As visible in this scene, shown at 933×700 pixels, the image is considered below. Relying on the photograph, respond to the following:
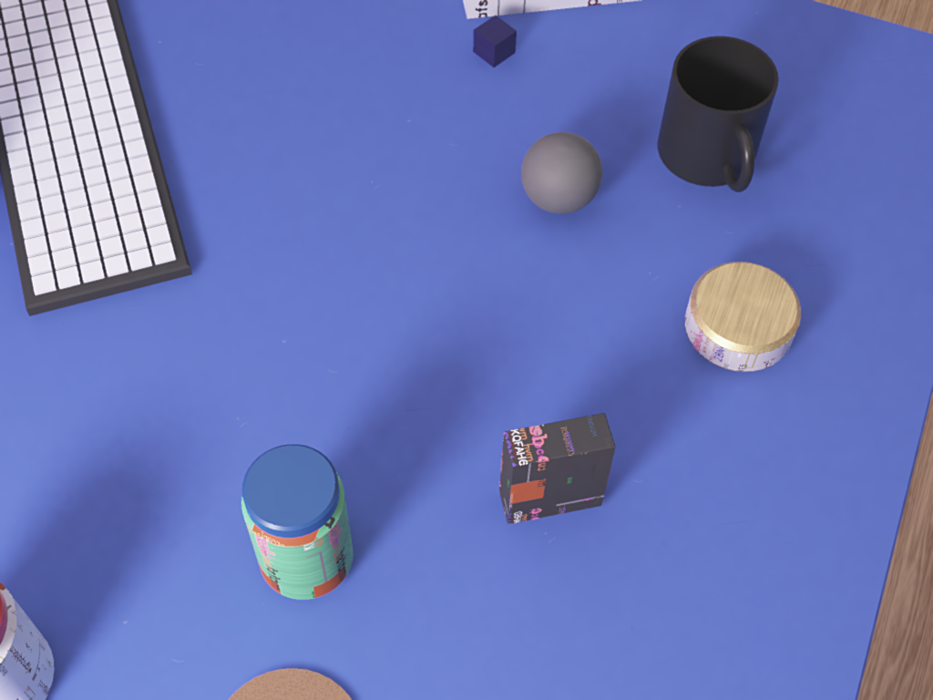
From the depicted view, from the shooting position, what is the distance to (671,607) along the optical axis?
35.66 inches

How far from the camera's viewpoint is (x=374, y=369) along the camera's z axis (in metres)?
1.004

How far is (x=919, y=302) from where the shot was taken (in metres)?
1.045

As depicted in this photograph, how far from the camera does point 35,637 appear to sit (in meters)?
0.834

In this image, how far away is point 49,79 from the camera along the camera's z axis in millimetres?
1136

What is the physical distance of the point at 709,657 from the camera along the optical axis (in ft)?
2.910

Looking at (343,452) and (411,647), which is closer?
(411,647)

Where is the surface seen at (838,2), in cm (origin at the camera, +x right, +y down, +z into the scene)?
(64.6, -60.3, 226.0)

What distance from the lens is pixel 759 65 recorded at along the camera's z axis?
1073 mm

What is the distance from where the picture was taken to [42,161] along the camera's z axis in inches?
42.91

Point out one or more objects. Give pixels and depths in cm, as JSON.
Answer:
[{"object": "ball", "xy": [561, 172], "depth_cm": 103.4}, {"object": "cube", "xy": [494, 41], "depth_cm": 115.3}]

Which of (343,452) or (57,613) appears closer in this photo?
(57,613)

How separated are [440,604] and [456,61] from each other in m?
0.516

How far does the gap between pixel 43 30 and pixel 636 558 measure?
70.7 cm

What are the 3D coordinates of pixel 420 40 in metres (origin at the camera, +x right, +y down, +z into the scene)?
(-0.042, -0.283, 1.190)

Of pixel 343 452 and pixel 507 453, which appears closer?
pixel 507 453

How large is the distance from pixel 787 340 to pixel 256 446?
40.7cm

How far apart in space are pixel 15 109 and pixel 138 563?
1.434ft
